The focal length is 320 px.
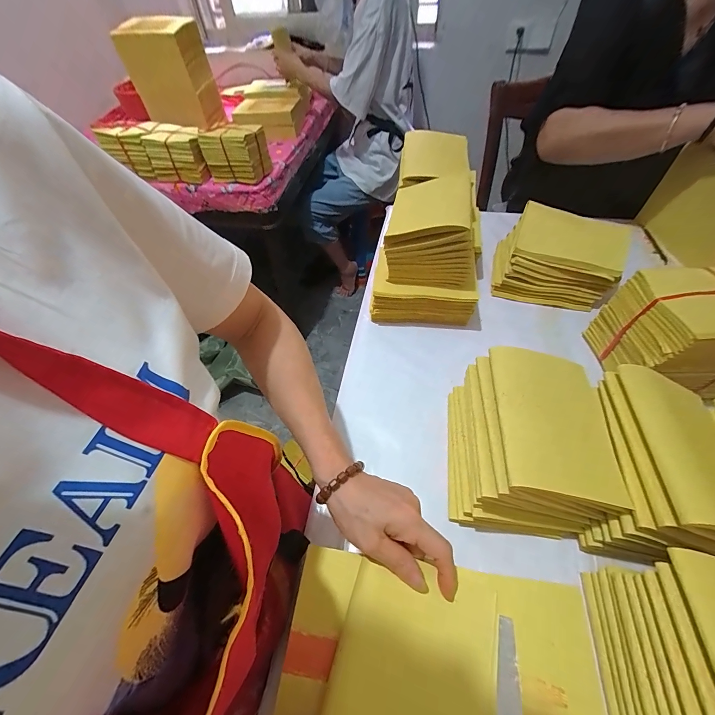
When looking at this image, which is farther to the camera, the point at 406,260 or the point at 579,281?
the point at 579,281

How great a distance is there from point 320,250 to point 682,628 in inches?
62.73

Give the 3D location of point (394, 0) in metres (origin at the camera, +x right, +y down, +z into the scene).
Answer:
(0.105, -1.018, 0.923)

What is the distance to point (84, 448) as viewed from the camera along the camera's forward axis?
0.14m

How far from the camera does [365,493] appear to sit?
275 millimetres

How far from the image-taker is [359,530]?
0.26 metres

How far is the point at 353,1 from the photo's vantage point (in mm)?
1301

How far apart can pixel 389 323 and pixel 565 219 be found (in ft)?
1.14

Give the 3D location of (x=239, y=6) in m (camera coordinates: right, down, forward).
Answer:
(-0.575, -1.705, 1.574)

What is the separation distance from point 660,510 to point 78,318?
0.43 m

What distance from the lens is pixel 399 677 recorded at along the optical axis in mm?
235

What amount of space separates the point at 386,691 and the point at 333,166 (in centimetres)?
169.5

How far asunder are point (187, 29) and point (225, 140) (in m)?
0.48

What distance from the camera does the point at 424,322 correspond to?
0.54m

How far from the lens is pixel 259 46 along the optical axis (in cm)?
159.1

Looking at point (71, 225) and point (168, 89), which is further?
point (168, 89)

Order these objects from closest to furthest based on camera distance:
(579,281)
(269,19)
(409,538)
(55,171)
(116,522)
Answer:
(116,522)
(55,171)
(409,538)
(579,281)
(269,19)

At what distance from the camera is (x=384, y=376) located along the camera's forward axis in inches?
21.25

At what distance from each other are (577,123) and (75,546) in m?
0.88

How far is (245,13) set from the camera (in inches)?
62.76

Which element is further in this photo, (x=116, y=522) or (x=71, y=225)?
(x=71, y=225)

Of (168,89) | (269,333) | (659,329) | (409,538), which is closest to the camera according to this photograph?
(409,538)

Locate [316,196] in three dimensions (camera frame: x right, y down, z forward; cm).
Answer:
(-17.9, -71.3, 143.3)
